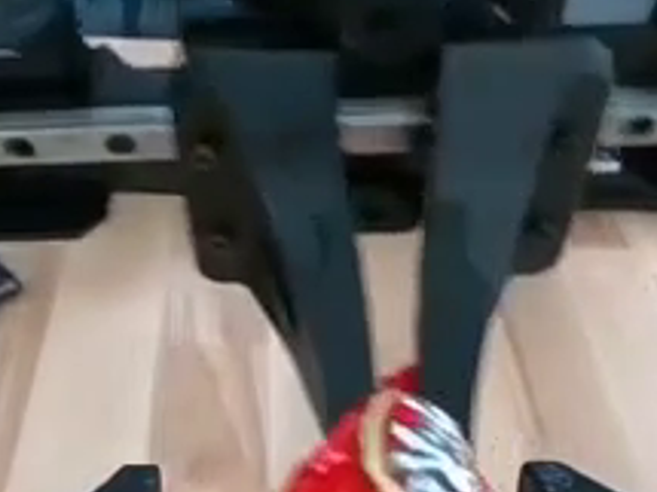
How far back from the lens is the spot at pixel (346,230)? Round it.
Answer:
Approx. 17 centimeters
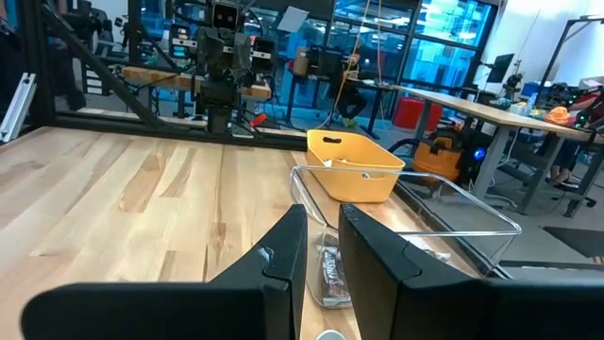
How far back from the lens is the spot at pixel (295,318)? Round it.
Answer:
Approx. 7 centimeters
